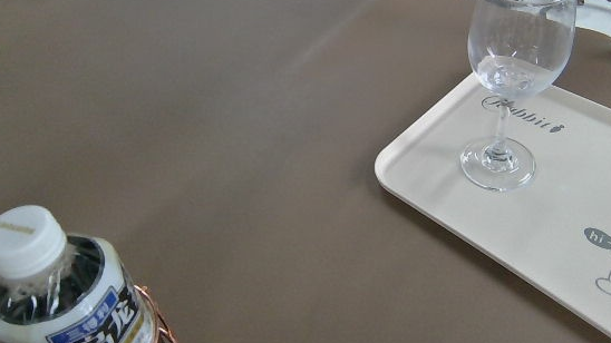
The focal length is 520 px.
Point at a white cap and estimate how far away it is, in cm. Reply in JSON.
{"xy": [25, 239], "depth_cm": 22.6}
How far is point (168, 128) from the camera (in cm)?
59.1
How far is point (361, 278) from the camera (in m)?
0.43
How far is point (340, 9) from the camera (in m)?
0.73
